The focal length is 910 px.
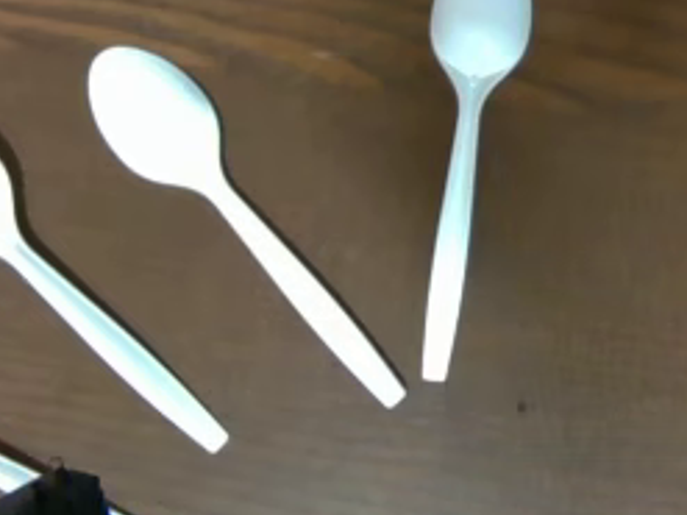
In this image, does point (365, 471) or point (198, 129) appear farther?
point (198, 129)

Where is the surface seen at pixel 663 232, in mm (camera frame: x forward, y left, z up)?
(314, -116, 9)

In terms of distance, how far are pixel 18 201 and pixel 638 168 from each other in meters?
0.224

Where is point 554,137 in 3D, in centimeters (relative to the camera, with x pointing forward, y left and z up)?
(32.4, -7.8, 4.4)

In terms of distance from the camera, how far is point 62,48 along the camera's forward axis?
0.356 m

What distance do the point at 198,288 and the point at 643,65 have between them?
0.182 meters

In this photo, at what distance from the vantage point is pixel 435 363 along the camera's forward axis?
320 millimetres

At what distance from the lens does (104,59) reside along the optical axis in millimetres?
351

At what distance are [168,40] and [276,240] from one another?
8.7 centimetres

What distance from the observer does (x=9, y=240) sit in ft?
1.127

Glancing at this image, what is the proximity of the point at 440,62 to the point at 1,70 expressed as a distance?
0.529 feet

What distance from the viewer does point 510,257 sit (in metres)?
0.321

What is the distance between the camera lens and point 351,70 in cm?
33.9

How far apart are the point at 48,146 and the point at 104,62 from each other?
0.036 metres

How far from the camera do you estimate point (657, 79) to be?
32.2 centimetres

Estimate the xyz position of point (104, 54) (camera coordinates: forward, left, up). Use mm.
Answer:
(351, 86, 75)

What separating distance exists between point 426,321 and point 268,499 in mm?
80

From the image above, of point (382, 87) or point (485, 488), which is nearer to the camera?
point (485, 488)

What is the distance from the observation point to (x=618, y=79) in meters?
0.324

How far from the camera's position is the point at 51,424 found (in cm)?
33.6

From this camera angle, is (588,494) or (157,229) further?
(157,229)
